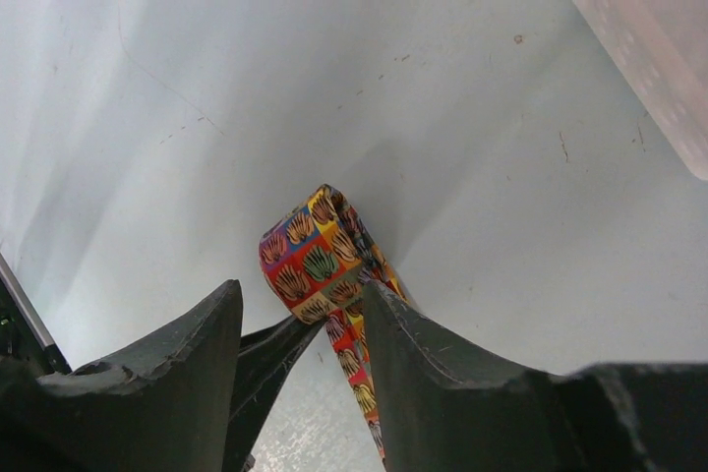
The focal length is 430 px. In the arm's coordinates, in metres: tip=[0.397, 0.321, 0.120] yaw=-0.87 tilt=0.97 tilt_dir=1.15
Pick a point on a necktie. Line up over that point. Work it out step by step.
Necktie: at (321, 256)
Going straight down, the gripper lands at: (405, 259)
Error right in the picture ≈ -0.029 m
Error up in the picture ≈ 0.005 m
Picture right, in the arm's axes = (cos(yaw), sin(yaw)) = (cos(-0.87), sin(-0.87)) = (0.645, -0.764)
Picture up, in the arm's axes = (-sin(yaw), cos(yaw)) = (0.764, 0.645)
Move = error right × picture right + error up × picture up = -0.029 × (0.645, -0.764) + 0.005 × (0.764, 0.645) = (-0.015, 0.025) m
New position = tip + move = (0.397, 0.321) + (-0.015, 0.025) = (0.382, 0.346) m
Length of the move = √((-0.015)² + 0.025²) = 0.029 m
Lined up before the move (within 0.02 m)? 0.029 ≥ 0.02, so no
